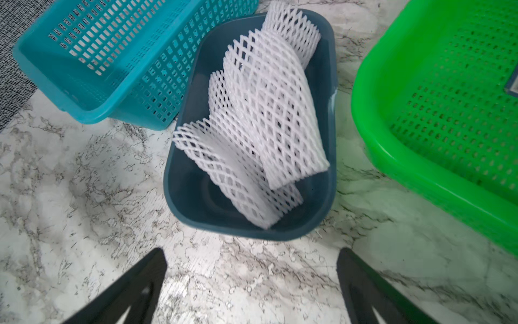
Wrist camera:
Prompt: How far in the gripper's pointing direction does the green basket near [436, 111] lie beyond the fingertips, in cm? Tell me briefly.
Response: Close to 14.4 cm.

Prompt: tool tip to the dark blue tray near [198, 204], distance please
I need it in cm. Tell me briefly.
Response: About 13.4 cm from the dark blue tray.

Prompt: whats the distance to the turquoise basket near [105, 54] from the gripper fingers
I need it in cm. Tell me briefly.
Response: The fingertips are 43.0 cm from the turquoise basket near [105, 54].

